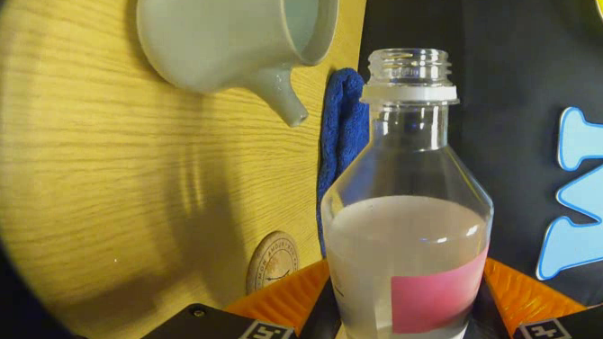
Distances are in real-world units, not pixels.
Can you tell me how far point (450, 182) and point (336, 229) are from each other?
0.125 feet

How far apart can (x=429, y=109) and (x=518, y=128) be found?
377mm

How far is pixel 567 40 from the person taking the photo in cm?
25.5

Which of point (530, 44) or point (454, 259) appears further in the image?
point (530, 44)

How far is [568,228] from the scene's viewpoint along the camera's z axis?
318 mm

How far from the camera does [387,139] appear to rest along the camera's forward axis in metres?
0.084

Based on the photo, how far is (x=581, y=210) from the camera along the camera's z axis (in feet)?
0.992

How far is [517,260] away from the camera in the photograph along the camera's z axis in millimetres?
364

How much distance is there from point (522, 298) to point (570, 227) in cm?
44.1

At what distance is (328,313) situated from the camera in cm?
10.3

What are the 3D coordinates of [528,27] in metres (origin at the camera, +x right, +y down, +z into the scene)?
(0.331, -0.249, 0.282)

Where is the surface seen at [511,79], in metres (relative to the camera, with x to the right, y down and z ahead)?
(0.300, -0.148, 0.314)

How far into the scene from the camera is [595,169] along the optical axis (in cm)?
28.1

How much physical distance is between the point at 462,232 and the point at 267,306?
7.7 centimetres

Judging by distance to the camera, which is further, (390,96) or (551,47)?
(551,47)

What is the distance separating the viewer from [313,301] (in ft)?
0.329

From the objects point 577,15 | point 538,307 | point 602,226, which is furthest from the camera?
point 602,226
